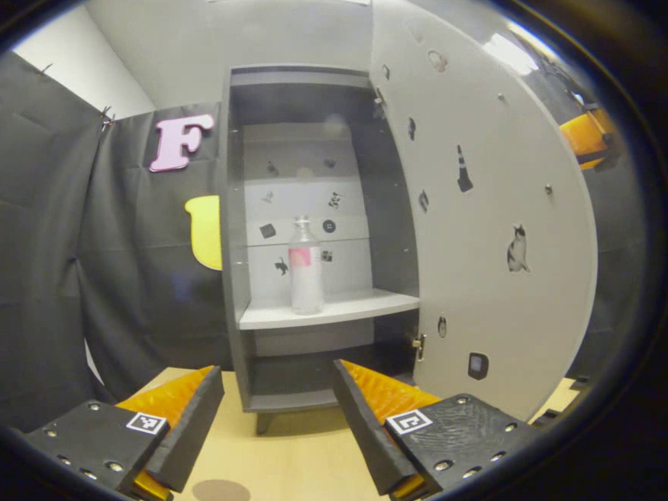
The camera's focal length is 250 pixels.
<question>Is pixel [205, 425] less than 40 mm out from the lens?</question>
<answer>no</answer>
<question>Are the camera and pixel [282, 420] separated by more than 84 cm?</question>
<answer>no</answer>
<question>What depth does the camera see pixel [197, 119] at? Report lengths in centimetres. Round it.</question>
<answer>98 cm</answer>
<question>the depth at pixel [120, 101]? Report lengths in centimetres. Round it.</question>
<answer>127 cm</answer>
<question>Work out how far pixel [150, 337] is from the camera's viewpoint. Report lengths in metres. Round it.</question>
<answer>0.78 m</answer>
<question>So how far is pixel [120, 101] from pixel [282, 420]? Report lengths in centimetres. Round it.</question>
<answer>305 cm</answer>
